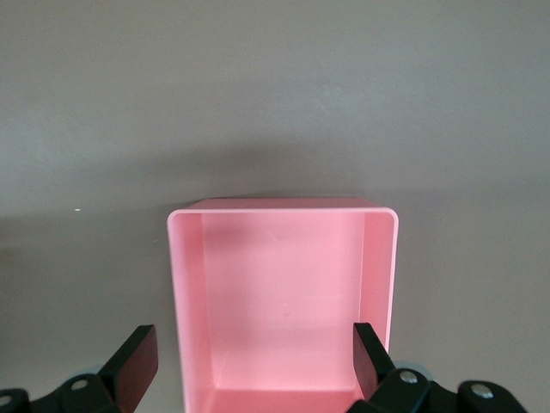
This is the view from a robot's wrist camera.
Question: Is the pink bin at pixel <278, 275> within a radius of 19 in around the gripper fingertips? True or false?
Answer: true

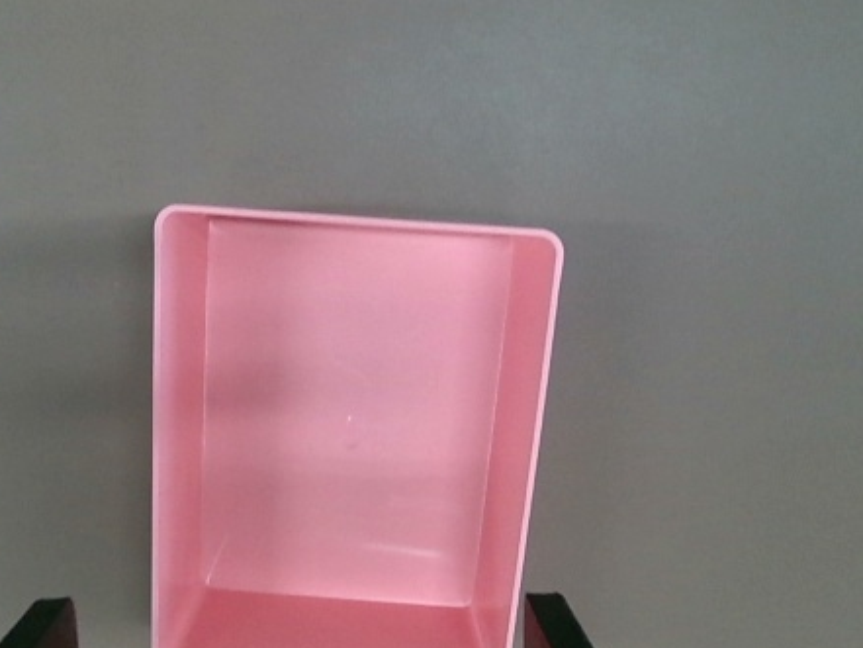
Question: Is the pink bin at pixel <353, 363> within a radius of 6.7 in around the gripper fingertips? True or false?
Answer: false

